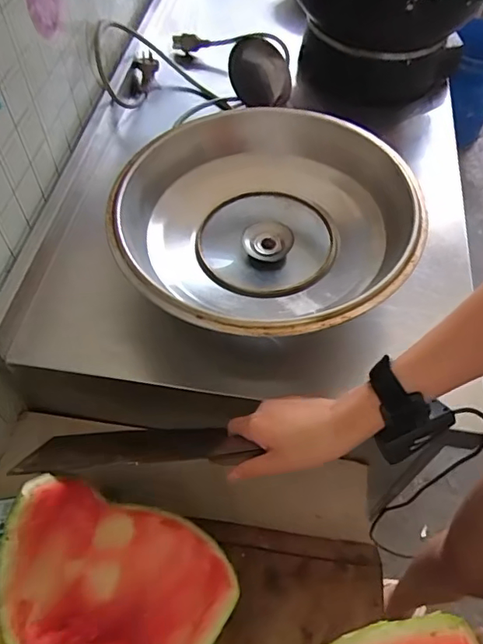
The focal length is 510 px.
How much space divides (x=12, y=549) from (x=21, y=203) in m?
0.381

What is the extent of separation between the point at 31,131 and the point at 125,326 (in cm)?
25.3

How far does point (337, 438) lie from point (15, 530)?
10.88 inches

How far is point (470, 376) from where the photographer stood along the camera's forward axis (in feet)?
1.298

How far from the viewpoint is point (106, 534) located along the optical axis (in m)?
0.515

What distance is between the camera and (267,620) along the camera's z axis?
1.732 feet

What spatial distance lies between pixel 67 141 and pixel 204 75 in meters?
0.343

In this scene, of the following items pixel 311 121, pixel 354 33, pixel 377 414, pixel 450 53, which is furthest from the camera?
pixel 450 53

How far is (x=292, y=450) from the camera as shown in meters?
0.447

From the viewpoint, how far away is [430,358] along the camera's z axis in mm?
394

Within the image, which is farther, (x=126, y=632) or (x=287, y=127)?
(x=287, y=127)

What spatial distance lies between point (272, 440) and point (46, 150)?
0.463 meters

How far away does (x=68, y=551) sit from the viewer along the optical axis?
1.612 ft

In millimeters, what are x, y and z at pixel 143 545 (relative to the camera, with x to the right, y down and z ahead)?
(-100, 228, 527)

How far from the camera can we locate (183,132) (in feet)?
2.134

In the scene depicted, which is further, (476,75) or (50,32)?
(476,75)

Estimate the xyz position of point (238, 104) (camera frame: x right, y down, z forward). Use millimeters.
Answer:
(-5, -360, 850)

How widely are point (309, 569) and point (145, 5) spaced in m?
0.946

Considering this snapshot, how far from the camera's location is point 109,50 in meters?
0.801

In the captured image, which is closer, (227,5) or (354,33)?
(354,33)

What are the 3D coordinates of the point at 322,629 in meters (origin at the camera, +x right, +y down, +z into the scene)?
(0.082, 0.310, 0.517)

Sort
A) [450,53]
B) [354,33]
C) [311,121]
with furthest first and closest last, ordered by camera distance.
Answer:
1. [450,53]
2. [354,33]
3. [311,121]

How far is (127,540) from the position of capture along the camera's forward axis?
52.0 centimetres
